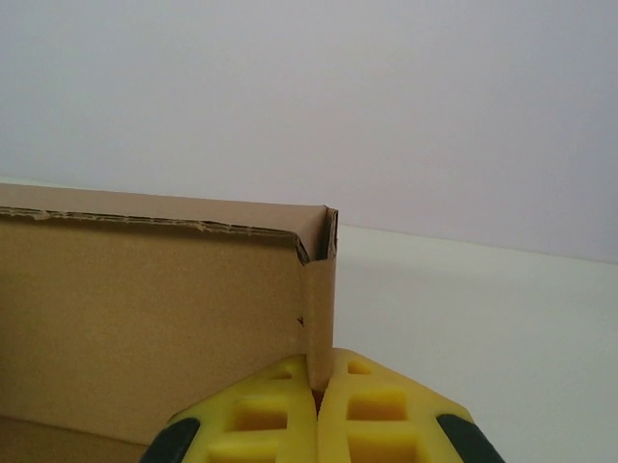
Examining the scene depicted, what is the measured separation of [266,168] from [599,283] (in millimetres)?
481

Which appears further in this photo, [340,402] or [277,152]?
[277,152]

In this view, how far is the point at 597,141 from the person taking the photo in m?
0.45

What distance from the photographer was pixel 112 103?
50.3cm

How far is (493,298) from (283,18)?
1.361 feet

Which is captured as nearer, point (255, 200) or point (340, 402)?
point (340, 402)

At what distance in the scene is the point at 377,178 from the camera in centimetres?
51.6

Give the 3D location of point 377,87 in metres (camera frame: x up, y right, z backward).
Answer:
(0.170, 0.077, -0.444)

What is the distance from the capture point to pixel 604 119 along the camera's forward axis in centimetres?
43.2

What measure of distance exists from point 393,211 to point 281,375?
0.48 m

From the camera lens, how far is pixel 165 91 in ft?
1.58

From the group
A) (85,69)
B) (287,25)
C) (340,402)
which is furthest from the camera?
(85,69)

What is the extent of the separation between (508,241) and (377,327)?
26.2 centimetres

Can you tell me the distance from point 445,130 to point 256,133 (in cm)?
24.1

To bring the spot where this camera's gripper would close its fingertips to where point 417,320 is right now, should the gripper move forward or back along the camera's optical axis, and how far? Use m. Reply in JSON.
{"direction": "forward", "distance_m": 0.340}

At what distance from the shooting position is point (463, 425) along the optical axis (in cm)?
6.0

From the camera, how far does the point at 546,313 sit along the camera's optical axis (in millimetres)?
455

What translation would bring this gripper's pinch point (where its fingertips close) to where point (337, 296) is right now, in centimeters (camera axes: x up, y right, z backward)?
(-4.3, 3.0, -36.1)

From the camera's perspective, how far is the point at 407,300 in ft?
1.50

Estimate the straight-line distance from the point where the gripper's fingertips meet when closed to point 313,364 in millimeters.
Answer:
19

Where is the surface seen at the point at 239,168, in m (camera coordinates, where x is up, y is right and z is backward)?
(0.089, -0.101, -0.535)

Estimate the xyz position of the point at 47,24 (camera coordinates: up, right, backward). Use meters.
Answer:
(0.250, -0.318, -0.451)

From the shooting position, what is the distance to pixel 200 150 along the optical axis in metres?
0.53

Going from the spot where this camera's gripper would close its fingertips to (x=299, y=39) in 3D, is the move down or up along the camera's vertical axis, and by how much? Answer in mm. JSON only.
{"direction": "up", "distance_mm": 252}

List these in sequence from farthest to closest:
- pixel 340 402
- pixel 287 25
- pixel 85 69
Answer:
pixel 85 69 → pixel 287 25 → pixel 340 402

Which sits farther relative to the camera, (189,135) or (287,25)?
(189,135)

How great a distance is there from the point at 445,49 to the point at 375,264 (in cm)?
27.0
